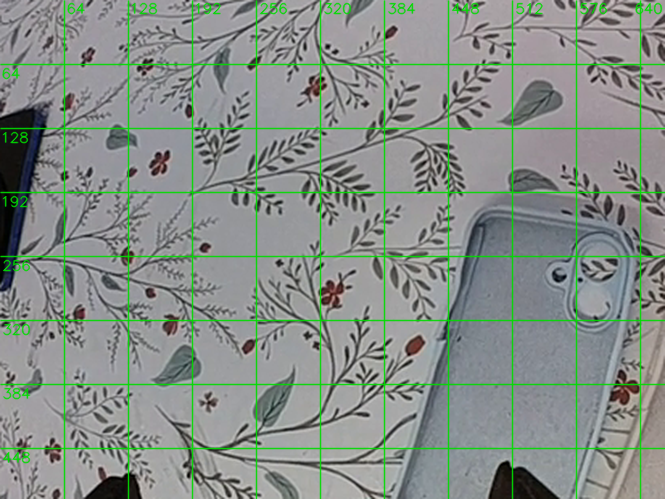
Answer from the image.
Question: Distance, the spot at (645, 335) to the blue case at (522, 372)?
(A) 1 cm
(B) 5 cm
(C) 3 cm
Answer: B

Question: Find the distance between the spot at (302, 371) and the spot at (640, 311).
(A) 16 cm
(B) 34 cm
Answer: A

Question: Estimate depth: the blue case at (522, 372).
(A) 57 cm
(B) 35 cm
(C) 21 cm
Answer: C

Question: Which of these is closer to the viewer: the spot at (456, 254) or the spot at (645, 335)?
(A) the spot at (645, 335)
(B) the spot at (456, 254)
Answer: A

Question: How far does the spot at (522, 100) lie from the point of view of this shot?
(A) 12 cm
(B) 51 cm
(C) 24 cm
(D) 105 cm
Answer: C

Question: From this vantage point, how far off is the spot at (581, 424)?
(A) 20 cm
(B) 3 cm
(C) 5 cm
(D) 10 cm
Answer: A

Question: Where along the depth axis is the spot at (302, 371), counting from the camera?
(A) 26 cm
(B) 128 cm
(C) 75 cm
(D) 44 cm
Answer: A

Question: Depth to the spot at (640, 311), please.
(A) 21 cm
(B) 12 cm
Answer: A

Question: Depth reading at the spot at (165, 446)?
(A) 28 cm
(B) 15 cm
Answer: A

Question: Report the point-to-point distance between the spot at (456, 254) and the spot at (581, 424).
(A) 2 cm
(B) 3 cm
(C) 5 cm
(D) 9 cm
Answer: D

